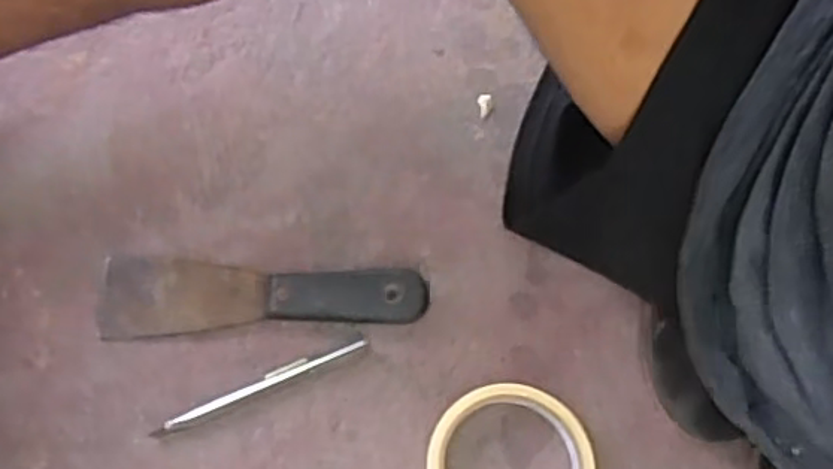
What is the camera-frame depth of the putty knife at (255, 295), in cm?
50.9
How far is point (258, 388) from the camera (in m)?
0.490
